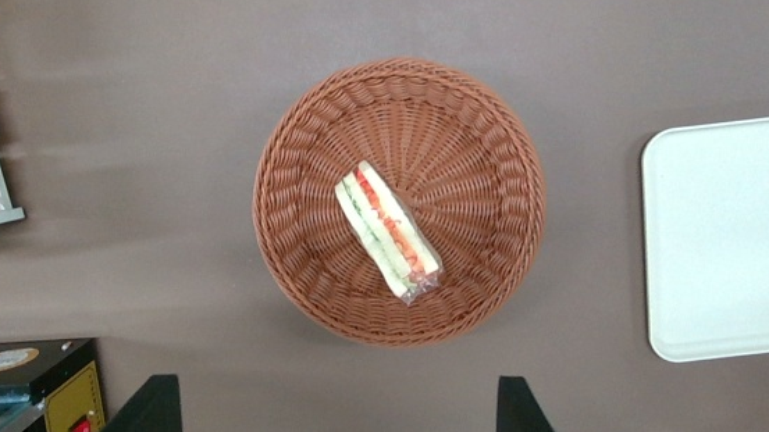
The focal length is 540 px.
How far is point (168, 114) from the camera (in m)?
0.586
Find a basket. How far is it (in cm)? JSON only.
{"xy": [449, 147], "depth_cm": 57.1}
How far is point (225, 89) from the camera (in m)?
0.581
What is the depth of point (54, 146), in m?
0.594
